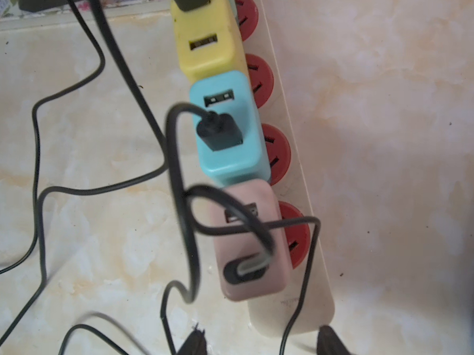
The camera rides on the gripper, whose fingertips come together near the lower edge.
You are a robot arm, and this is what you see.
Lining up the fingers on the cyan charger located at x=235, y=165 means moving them 1 centimeter to the left and 5 centimeters up.
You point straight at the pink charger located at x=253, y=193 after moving 0 centimeters to the left and 4 centimeters up.
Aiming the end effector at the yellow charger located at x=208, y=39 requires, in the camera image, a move up.
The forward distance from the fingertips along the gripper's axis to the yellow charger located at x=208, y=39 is 7 centimeters.
